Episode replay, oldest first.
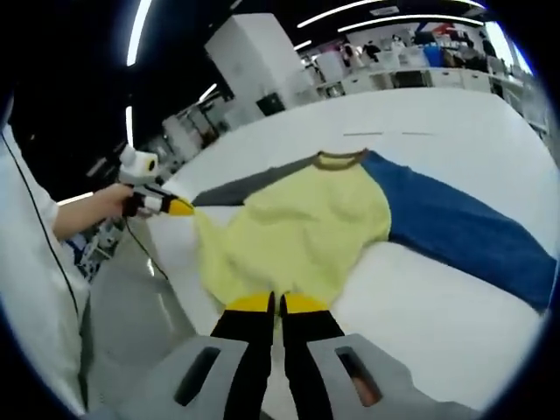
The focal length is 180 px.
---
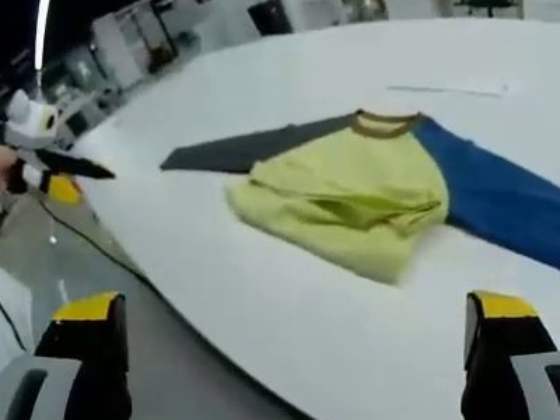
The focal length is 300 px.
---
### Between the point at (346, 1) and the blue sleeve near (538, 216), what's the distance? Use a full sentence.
A straight line from the point at (346, 1) to the blue sleeve near (538, 216) would be 138.9 inches long.

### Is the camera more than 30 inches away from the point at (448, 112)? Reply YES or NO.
NO

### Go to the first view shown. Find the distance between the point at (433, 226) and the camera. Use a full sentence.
The point at (433, 226) sits 6.7 inches from the camera.

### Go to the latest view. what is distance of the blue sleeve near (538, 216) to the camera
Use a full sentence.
The z-distance from the camera to the blue sleeve near (538, 216) is 9.5 inches.

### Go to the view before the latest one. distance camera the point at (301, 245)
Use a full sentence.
The z-distance from the camera to the point at (301, 245) is 10.1 inches.

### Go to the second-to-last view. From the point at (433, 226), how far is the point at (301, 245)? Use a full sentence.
The 3D distance between the point at (433, 226) and the point at (301, 245) comes to 7.3 inches.

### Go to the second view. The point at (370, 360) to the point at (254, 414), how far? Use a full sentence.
The actual distance between the point at (370, 360) and the point at (254, 414) is close to 4.9 inches.

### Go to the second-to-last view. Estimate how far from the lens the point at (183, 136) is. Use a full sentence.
The range from the camera to the point at (183, 136) is 215.9 inches.

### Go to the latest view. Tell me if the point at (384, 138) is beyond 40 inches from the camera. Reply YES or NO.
NO

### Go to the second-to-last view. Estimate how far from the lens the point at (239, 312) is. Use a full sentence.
The depth of the point at (239, 312) is 3.2 inches.

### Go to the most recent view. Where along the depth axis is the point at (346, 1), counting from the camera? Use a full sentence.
The point at (346, 1) lies at roughly 109.3 inches from the camera.

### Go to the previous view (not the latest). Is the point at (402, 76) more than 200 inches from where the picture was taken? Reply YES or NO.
NO

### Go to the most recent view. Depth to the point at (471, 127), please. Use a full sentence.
The z-distance from the camera to the point at (471, 127) is 15.2 inches.

